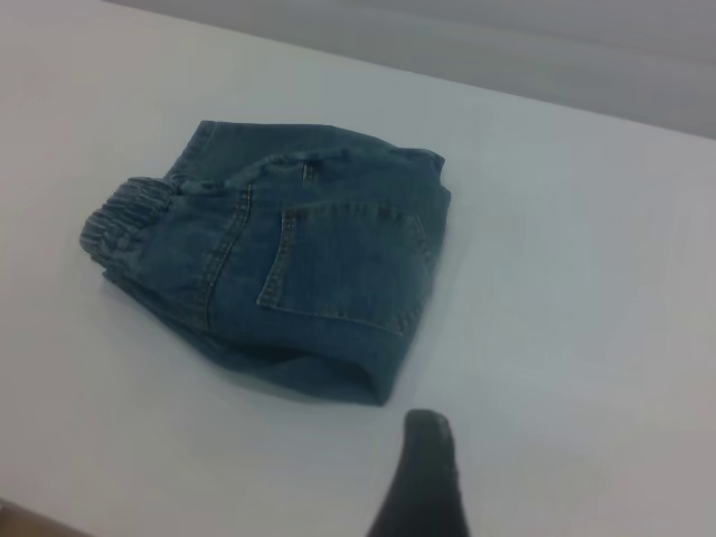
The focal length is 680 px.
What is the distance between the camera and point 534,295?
0.537 metres

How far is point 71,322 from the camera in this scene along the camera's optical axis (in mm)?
517

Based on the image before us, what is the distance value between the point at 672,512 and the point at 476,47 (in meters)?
0.559

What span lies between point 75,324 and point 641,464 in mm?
412

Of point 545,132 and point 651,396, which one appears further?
point 545,132

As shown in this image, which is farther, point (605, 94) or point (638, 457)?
point (605, 94)

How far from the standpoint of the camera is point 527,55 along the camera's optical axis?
0.783 meters

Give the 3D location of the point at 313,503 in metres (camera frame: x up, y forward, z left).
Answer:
(-0.144, 0.429, 0.024)

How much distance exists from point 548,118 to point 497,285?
0.754ft

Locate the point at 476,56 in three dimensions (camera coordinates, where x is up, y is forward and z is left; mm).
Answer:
(257, 806, -145)

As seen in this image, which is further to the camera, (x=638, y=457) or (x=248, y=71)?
(x=248, y=71)

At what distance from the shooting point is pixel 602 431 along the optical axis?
1.523ft

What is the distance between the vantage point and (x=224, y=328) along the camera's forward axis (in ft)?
1.587

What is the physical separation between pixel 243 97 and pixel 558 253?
1.156ft

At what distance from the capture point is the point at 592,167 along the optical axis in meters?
0.635

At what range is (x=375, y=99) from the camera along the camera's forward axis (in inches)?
27.54

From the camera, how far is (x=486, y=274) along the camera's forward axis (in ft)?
1.810

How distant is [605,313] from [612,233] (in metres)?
0.089

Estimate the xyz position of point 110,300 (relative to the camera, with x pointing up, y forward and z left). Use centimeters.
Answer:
(-2.0, 53.1, 18.8)

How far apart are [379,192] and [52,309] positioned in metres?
0.273

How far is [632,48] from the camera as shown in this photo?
738 mm
